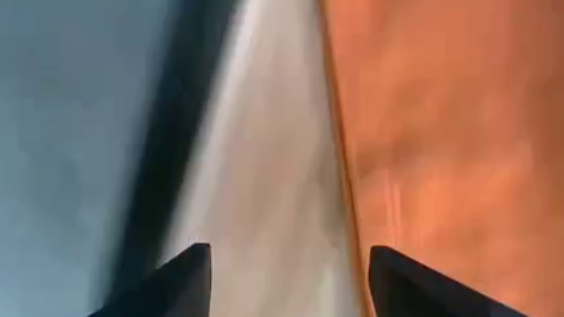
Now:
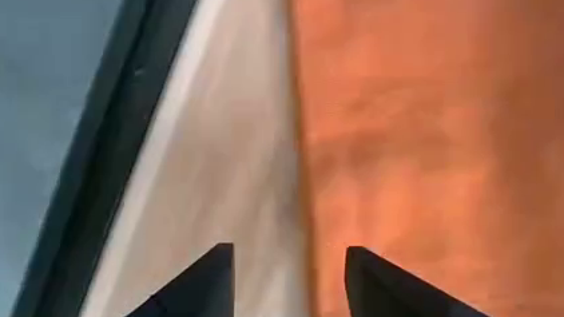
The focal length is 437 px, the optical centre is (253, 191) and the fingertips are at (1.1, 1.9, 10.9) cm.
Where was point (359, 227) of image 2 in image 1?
[401, 224]
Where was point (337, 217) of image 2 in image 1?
[379, 215]
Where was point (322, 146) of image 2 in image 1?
[361, 147]
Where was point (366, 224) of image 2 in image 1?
[407, 221]
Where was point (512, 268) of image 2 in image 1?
[552, 256]
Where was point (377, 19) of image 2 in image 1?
[407, 22]
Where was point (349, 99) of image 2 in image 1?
[385, 102]
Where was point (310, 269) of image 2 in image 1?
[358, 267]
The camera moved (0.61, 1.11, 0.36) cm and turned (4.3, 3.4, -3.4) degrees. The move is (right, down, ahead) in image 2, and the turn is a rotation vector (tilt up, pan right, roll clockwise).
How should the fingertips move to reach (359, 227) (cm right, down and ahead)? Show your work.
Match in image 1: (401, 224)
Lens distortion: small
Corrected for the turn = (401, 224) rotated by (-4.3, -3.4, 3.4) degrees = (371, 264)
Shift in y = 264 - 227 = 37 px
Pixels from centre = 264 - 191 = 73 px
Depth = (focal length · move down - pixels from centre · move ahead) / shift = (437 · 1.11 - 73 · 0.36) / 37 = (485.07 - 26.28) / 37 = 458.79 / 37 = 12.4 cm
Right of the camera = (x - centre x) · depth / focal length = (359 - 253) · 12.4 / 437 = 3.0 cm
Down from the camera = (y - centre y) · depth / focal length = (227 - 191) · 12.4 / 437 = 1.0 cm
Offset = (right, down, depth) - fingertips = (3.0, 1.0, 12.4) - (1.1, 1.9, 10.9) = (1.9, -0.9, 1.5) cm
Is that point where the fingertips would close? no
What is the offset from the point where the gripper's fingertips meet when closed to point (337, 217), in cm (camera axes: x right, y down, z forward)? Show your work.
Match in image 1: (379, 215)
Lens distortion: small
Corrected for the turn = (379, 215) rotated by (-4.3, -3.4, 3.4) degrees = (350, 254)
Shift in y = 254 - 217 = 37 px
Pixels from centre = 254 - 191 = 63 px
Depth = (focal length · move down - pixels from centre · move ahead) / shift = (437 · 1.11 - 63 · 0.36) / 37 = (485.07 - 22.68) / 37 = 462.39 / 37 = 12.5 cm
Right of the camera = (x - centre x) · depth / focal length = (337 - 253) · 12.5 / 437 = 2.4 cm
Down from the camera = (y - centre y) · depth / focal length = (217 - 191) · 12.5 / 437 = 0.7 cm
Offset = (right, down, depth) - fingertips = (2.4, 0.7, 12.5) - (1.1, 1.9, 10.9) = (1.3, -1.2, 1.6) cm
Is that point where the fingertips would close? no
